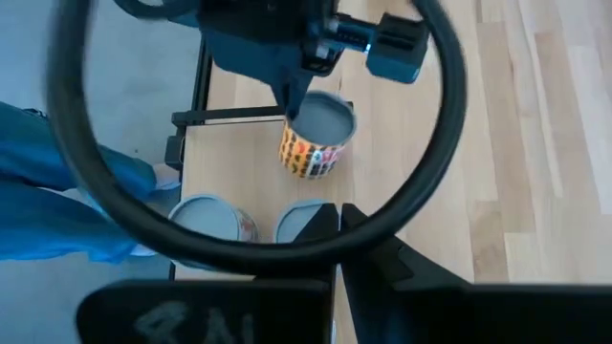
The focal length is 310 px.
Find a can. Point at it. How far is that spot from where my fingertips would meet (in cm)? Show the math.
Where the fingertips would meet: pixel (334, 223), depth ≈ 10.9 cm
Can: pixel (319, 132), depth ≈ 29.6 cm
Forward = object depth − fingertip depth = 29.6 − 10.9 = 18.7 cm
Right of the fingertips ≈ 0.4 cm
Down from the fingertips ≈ -5.5 cm
Straight-line distance = √(forward² + right² + down²) = √(18.7² + 0.4² + (-5.5)²) = 19.5 cm
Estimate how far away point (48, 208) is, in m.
0.851
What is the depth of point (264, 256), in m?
0.066
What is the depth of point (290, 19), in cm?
15.6
